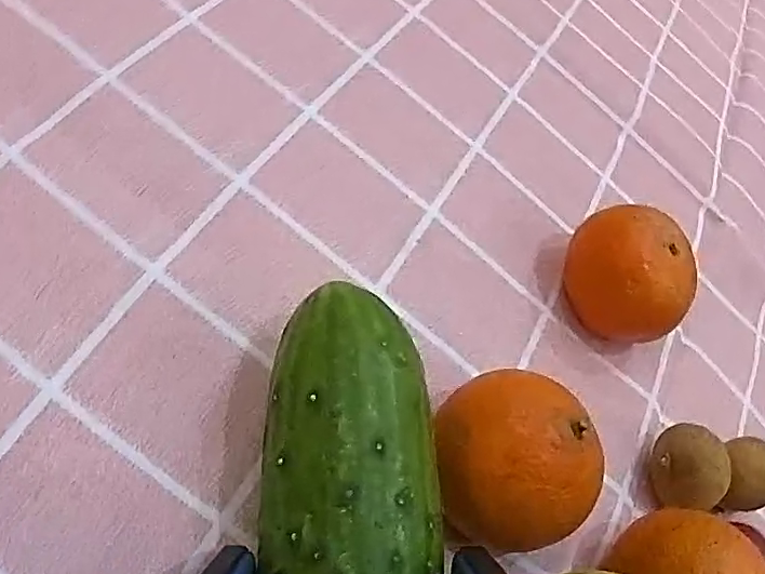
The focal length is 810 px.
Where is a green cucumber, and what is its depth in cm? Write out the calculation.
Pixel: (351, 520)
Endpoints: (256, 535), (444, 538)
Size in pixels = √((444 - 256)² + (538 - 535)²) = 188 px
Actual size ≈ 3.6 cm
Distance = focal length · actual size / size in pixels = 810 · 3.6 / 188 = 15.5 cm
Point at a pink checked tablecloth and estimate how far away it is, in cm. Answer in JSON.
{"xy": [135, 88], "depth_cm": 20.0}
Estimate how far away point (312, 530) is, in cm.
14.4
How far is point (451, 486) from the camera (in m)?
0.18
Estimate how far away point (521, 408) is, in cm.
18.0
